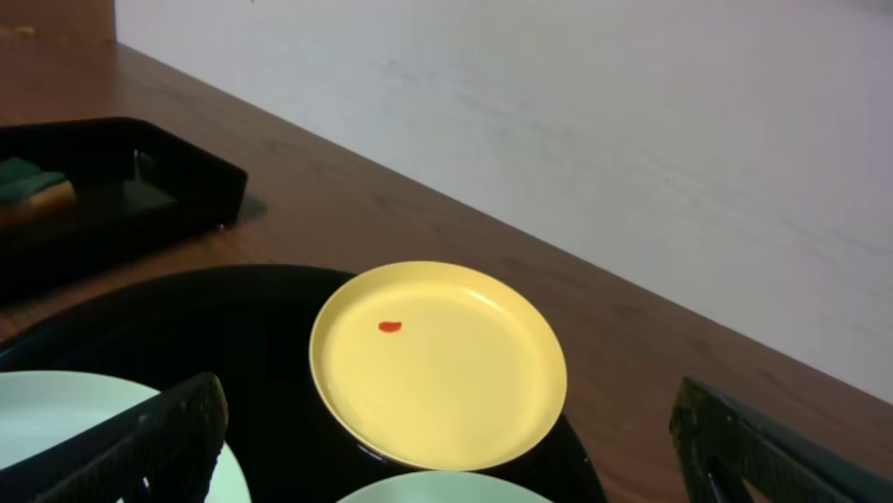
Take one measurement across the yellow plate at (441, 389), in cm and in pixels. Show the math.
True size ≈ 17.9 cm
Edge pixels: (310, 358), (565, 374)
Size in pixels = sqrt((565 - 310)^2 + (374 - 358)^2) = 256 px
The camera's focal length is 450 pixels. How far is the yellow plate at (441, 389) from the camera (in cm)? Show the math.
Depth = focal length * true size / size in pixels = 450 * 17.9 / 256 = 31.5 cm
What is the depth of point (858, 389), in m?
0.512
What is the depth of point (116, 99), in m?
0.622
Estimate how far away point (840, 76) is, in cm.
42.9
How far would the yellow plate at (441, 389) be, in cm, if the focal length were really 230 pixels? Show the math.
Depth = focal length * true size / size in pixels = 230 * 17.9 / 256 = 16.1 cm
